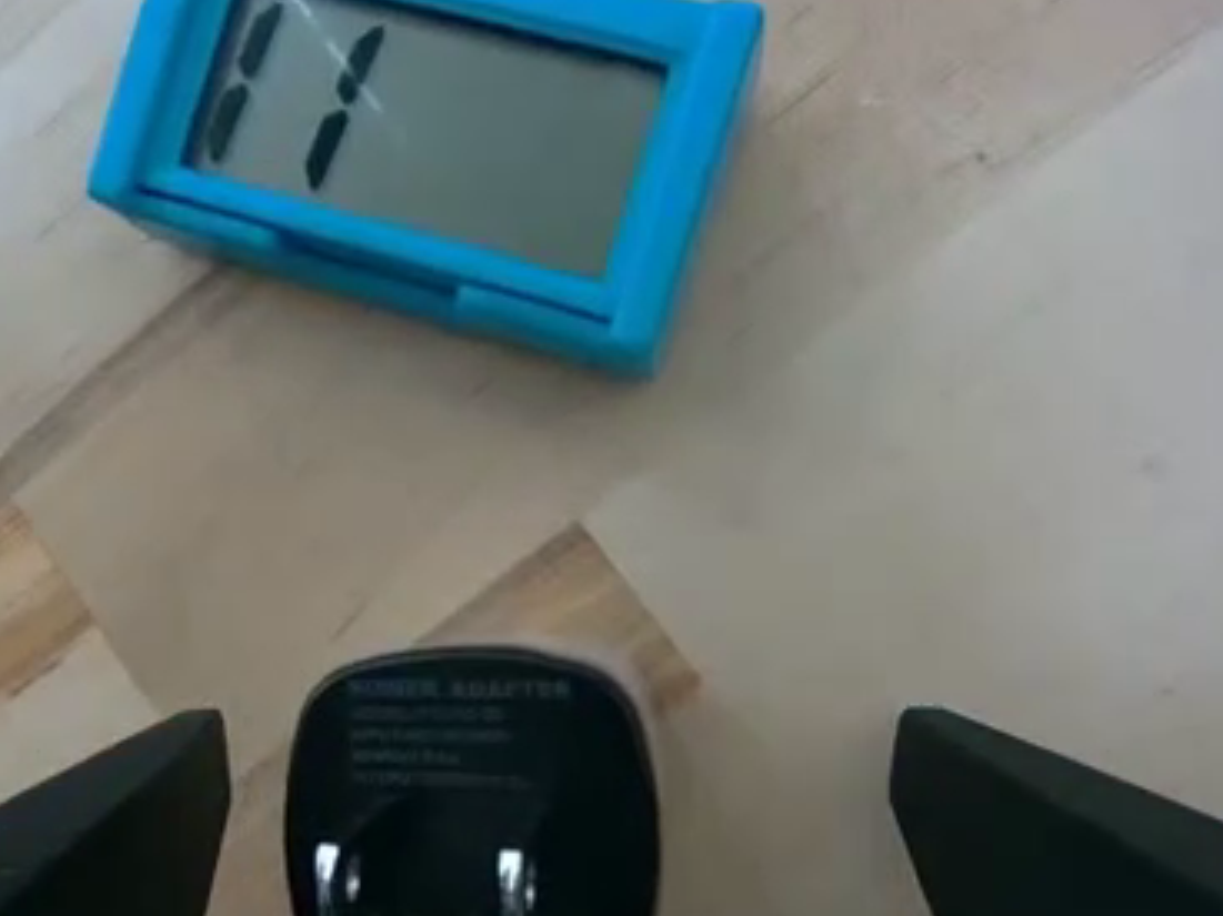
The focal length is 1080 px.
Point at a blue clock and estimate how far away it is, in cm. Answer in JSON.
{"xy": [431, 118], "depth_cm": 10.5}
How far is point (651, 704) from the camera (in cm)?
11.3
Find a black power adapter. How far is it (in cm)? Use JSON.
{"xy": [478, 831], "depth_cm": 8.2}
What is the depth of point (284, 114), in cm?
10.7
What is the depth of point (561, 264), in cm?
10.2
